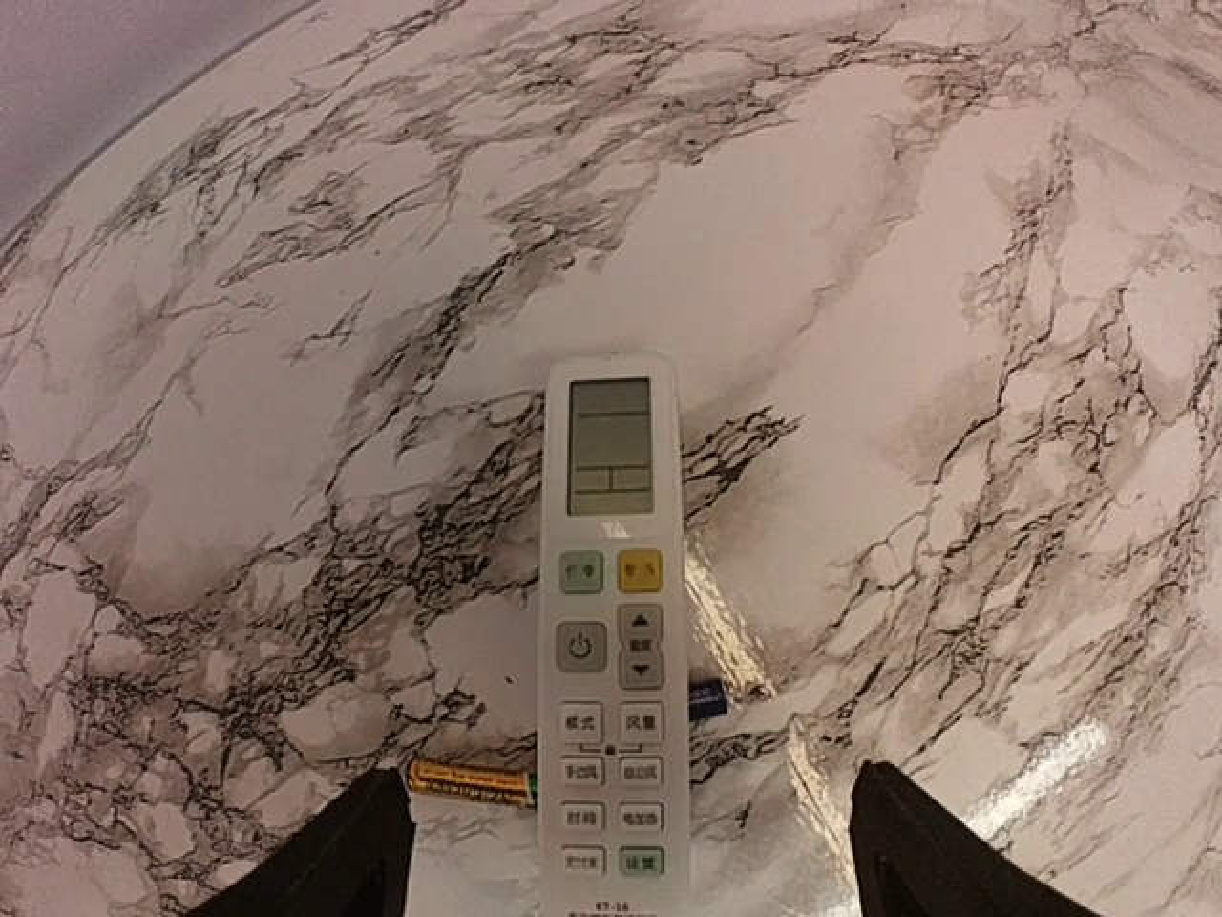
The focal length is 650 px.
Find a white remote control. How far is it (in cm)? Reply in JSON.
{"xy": [613, 629], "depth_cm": 14.9}
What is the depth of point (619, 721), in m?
0.141
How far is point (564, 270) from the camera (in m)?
0.202
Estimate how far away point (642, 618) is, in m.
0.147
